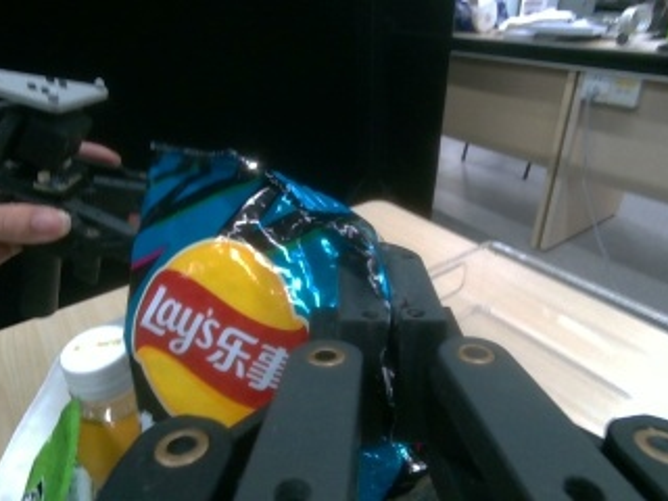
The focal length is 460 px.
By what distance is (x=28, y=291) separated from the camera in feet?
0.957

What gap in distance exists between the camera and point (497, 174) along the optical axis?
2408mm

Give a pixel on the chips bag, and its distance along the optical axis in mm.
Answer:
(226, 314), 102 mm

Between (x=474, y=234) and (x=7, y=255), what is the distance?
176.9 centimetres

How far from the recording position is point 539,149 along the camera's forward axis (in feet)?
5.264

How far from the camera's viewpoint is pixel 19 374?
0.406 metres

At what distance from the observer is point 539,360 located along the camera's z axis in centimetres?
40.9

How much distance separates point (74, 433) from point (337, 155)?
1.449 meters

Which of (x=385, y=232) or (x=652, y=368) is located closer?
(x=652, y=368)

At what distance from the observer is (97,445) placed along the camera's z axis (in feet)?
0.604

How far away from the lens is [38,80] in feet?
0.856

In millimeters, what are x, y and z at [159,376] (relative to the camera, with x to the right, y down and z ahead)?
(-41, 30, 107)

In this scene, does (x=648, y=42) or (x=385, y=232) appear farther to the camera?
(x=648, y=42)

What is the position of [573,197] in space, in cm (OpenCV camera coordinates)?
(89.7, -19.9, 169.7)

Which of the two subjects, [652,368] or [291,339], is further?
[652,368]

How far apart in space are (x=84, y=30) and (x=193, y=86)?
0.274 meters

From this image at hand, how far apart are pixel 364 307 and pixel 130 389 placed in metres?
0.154

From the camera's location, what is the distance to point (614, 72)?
0.952m
